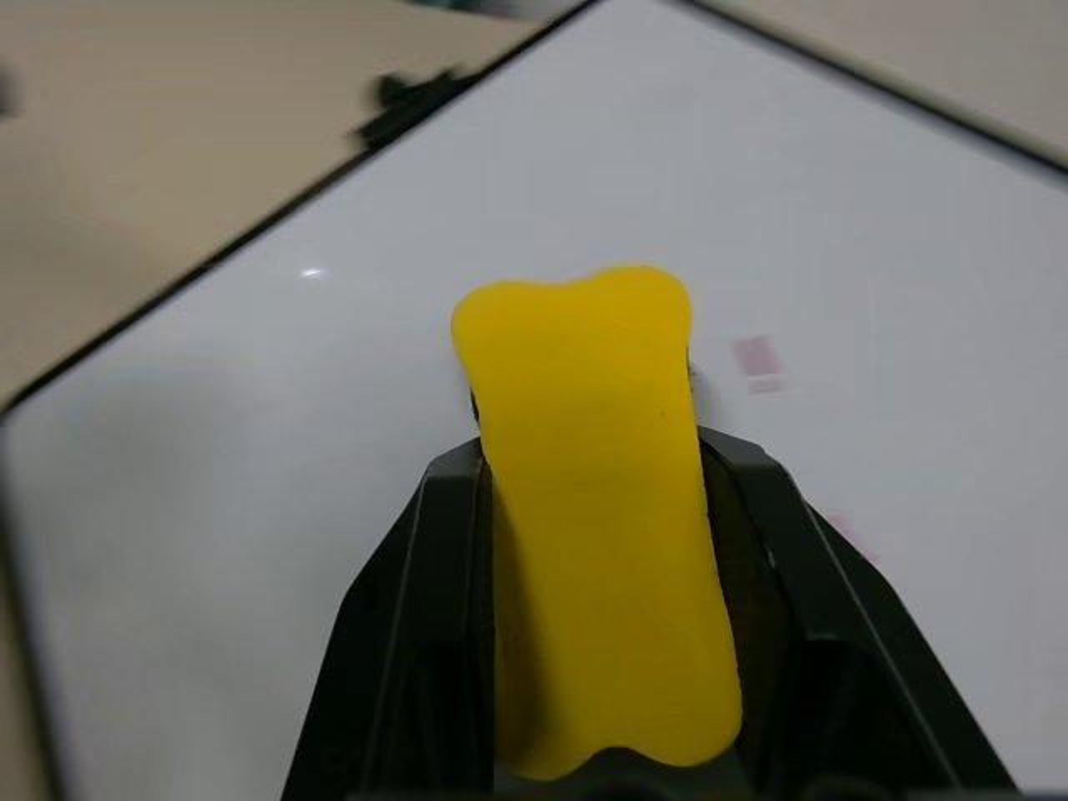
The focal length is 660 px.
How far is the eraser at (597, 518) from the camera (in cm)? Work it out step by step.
Real size ≈ 6.2 cm
Opposite edges: (570, 283), (623, 746)
Apparent size = √((623 - 570)² + (746 - 283)²) = 466 px
Distance = focal length · real size / apparent size = 660 · 6.2 / 466 = 8.8 cm
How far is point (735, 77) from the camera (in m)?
0.142
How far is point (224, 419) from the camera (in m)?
0.127
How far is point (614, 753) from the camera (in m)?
0.079
